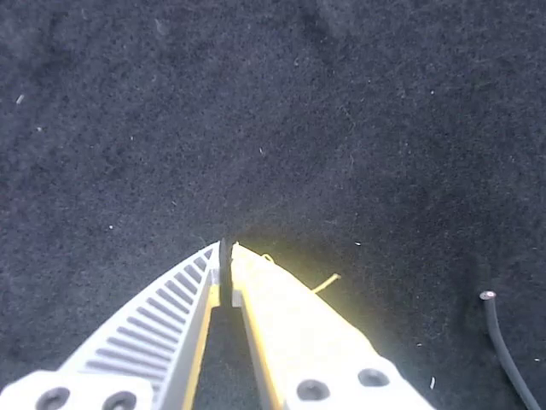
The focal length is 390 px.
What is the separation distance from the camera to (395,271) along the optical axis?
0.14 m

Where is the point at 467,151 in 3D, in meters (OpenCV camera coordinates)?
(0.074, -0.017, 0.140)

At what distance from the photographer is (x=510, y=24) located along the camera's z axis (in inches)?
5.41

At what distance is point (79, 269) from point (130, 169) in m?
0.04

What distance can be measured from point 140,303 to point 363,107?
95 mm

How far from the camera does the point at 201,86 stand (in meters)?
0.13

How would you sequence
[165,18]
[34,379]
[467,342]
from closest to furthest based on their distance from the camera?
[34,379]
[165,18]
[467,342]

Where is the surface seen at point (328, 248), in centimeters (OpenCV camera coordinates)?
(2.4, 1.8, 13.8)

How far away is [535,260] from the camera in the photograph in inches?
5.74

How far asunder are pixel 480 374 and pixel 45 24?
0.20 m

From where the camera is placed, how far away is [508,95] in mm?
140

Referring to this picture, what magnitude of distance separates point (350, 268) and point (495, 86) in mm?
83

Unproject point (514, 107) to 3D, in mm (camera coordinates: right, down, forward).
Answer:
(91, -33, 140)

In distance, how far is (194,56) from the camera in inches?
5.04

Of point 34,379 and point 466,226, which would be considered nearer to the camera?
point 34,379

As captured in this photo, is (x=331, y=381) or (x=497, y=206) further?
(x=497, y=206)

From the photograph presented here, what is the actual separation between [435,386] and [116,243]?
5.04 inches

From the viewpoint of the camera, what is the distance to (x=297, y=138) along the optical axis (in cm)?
13.3

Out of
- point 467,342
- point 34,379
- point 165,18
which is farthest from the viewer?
point 467,342

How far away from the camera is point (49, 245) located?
0.425 ft

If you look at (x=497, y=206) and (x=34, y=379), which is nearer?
(x=34, y=379)

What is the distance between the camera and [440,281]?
14.3cm

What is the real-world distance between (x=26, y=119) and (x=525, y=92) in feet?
0.56
